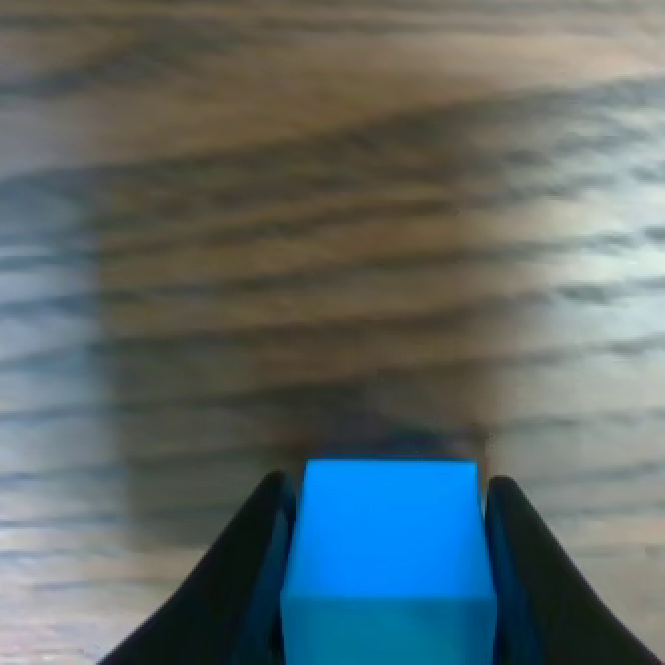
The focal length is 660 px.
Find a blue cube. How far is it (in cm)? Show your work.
Location: (391, 591)
Opposite edges: (289, 561), (487, 561)
Apparent size = 487 − 289 = 198 px
Real size ≈ 2.3 cm
Depth = focal length × real size ÷ apparent size = 660 × 2.3 ÷ 198 = 7.7 cm
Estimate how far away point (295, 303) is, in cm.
8.8
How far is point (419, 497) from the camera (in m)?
0.085
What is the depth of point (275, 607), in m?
0.069
